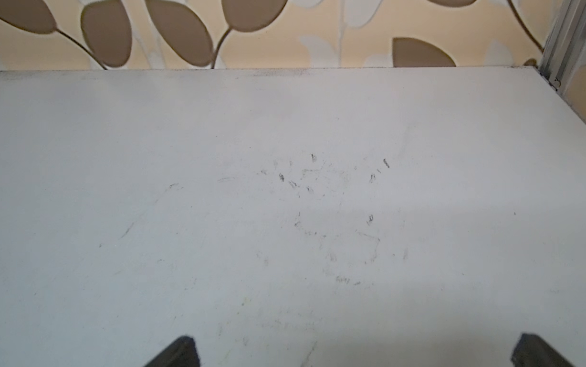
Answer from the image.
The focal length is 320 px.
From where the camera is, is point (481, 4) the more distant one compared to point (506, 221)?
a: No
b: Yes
b
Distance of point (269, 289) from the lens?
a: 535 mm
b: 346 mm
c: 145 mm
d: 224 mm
d
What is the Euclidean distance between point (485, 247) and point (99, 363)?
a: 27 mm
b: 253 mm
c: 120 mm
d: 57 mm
b
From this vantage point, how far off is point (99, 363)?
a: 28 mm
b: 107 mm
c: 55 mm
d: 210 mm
d
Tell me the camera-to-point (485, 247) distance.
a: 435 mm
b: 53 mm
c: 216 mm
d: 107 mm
c
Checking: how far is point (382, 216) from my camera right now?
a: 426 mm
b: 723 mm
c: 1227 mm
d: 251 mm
d
